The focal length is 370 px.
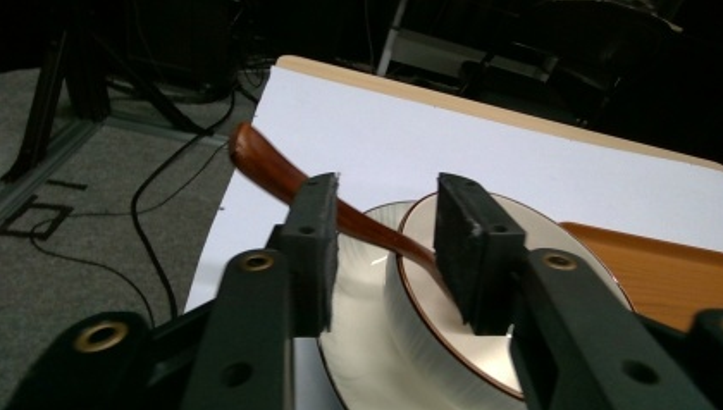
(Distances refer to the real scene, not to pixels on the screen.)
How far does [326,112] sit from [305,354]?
251 millimetres

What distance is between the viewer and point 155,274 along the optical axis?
912mm

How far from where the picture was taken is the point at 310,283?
0.078 meters

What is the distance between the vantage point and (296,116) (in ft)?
1.168

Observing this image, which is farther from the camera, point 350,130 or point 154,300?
point 154,300

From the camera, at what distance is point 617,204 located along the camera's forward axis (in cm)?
40.4

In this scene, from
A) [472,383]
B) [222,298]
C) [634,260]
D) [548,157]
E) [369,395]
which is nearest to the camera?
[222,298]

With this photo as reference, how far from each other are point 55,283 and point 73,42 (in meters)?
0.718

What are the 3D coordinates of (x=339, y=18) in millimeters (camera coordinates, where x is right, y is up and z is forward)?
(-89, 774, 1543)

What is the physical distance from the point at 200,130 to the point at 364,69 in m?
0.945

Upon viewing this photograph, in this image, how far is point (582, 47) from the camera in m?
1.053

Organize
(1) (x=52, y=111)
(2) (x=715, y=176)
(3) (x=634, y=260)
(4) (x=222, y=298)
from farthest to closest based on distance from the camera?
(1) (x=52, y=111) > (2) (x=715, y=176) > (3) (x=634, y=260) > (4) (x=222, y=298)

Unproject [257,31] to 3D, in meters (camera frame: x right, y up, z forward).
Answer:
(-0.488, 0.811, 1.746)

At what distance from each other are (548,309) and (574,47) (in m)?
1.237

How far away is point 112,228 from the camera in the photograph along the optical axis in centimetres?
97.1

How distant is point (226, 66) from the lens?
1436 millimetres

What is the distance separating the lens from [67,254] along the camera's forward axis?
88.5 cm

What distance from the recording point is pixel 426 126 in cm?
41.5

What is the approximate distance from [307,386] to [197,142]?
1.294 m

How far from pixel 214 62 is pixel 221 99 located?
0.166 m

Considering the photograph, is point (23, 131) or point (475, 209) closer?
point (475, 209)

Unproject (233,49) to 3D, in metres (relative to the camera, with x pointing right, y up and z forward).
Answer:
(-0.518, 0.629, 1.505)

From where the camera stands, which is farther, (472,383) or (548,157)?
(548,157)
